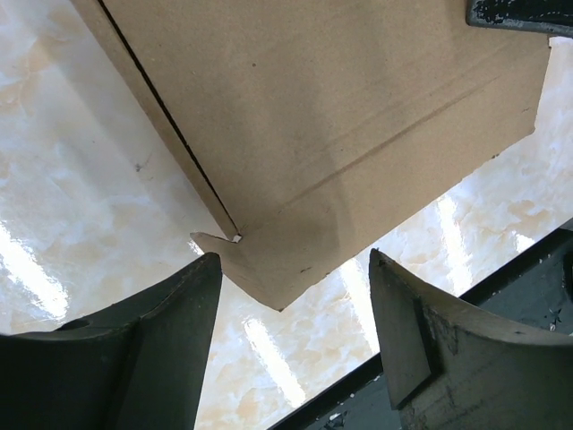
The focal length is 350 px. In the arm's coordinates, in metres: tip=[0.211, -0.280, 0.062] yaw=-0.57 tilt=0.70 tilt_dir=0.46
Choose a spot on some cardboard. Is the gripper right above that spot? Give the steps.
Cardboard: pixel (317, 120)
Where the gripper would land: (293, 260)
Gap right in the image ≈ 0.007 m
Gap up in the image ≈ 0.057 m
Image right, in the arm's axes = (cos(yaw), sin(yaw)) = (cos(-0.57), sin(-0.57)) = (0.842, -0.540)
Image up, in the arm's axes = (-sin(yaw), cos(yaw)) = (0.540, 0.842)
Move = gap right × image right + gap up × image up = 0.007 × (0.842, -0.540) + 0.057 × (0.540, 0.842) = (0.037, 0.044) m
New position = tip + move = (0.211, -0.280) + (0.037, 0.044) = (0.248, -0.236) m
Distance to move = √(0.037² + 0.044²) = 0.057 m
Lined up (within 0.02 m)? 0.057 ≥ 0.02, so no
